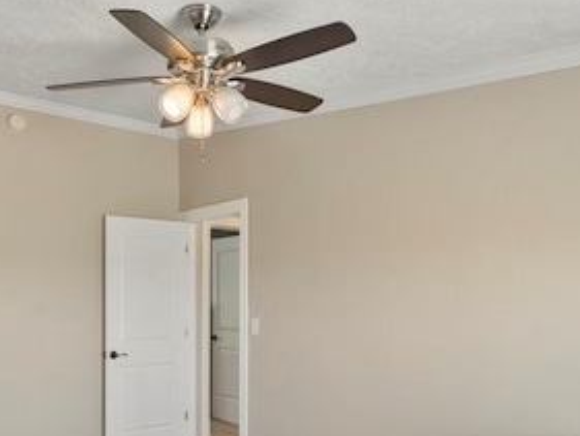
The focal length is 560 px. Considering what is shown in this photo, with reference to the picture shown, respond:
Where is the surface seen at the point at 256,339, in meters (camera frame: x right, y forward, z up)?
(-0.26, 4.13, -0.91)

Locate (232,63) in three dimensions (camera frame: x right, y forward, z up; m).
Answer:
(-0.25, 2.37, 0.61)

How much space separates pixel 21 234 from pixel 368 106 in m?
2.47

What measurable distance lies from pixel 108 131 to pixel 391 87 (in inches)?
83.7

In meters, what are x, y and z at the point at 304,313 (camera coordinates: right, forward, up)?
(0.08, 3.88, -0.66)

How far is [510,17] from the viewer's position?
2797 mm

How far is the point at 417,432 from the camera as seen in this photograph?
3.28 m

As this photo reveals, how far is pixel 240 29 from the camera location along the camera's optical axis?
2762mm

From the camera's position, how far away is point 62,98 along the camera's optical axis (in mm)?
3853

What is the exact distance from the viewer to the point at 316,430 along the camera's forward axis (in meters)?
3.71

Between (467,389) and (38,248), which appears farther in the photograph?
(38,248)

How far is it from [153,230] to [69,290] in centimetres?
86

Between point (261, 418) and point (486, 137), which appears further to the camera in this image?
point (261, 418)

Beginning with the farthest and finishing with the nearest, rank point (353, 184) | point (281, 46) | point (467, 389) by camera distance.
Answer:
point (353, 184) → point (467, 389) → point (281, 46)

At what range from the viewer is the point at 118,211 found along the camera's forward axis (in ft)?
14.4

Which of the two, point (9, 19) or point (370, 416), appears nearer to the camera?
point (9, 19)

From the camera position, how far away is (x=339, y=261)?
3.75 m

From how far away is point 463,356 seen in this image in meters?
3.19

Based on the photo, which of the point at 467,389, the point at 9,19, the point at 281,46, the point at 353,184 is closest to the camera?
the point at 281,46

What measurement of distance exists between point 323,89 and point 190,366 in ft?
8.14

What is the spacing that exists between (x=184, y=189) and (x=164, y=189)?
18cm

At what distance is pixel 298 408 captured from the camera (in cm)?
383

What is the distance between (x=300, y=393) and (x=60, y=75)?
2.56m
